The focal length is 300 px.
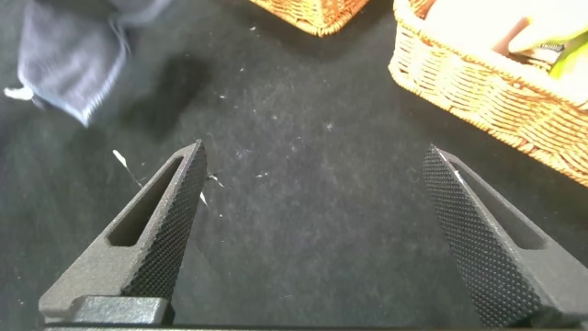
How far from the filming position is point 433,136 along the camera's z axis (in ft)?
0.780

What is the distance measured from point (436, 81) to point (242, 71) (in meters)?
0.189

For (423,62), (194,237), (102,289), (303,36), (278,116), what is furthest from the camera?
(303,36)

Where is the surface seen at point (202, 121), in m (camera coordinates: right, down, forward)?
(-0.090, -0.047, 0.301)

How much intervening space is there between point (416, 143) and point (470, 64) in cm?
6.9

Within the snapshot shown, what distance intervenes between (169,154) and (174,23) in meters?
0.188

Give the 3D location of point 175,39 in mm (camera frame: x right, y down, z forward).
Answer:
(-141, -157, 360)

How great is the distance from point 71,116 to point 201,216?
0.227 metres

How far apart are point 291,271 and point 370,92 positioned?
0.167 meters

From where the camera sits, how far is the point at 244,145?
278 millimetres

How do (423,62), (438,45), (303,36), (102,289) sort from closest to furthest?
(102,289)
(438,45)
(423,62)
(303,36)

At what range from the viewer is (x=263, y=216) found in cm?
24.7

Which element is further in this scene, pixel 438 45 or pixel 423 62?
pixel 423 62

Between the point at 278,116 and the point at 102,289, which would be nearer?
the point at 102,289

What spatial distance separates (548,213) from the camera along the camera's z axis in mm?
198

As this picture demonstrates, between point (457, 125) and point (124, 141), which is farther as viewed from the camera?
point (124, 141)

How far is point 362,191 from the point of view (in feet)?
0.771

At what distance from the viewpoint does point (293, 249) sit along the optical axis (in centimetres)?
23.1

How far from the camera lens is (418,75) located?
23.9cm

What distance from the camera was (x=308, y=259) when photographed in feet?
0.739

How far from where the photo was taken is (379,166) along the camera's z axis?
239 mm

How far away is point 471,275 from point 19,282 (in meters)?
0.368

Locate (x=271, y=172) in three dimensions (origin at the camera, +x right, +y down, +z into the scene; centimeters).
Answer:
(-1.8, 0.3, 26.1)
